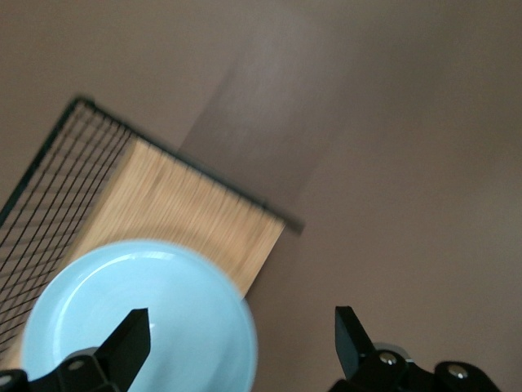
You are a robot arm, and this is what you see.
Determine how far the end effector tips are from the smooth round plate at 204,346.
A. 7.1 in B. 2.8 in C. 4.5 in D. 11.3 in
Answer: C. 4.5 in
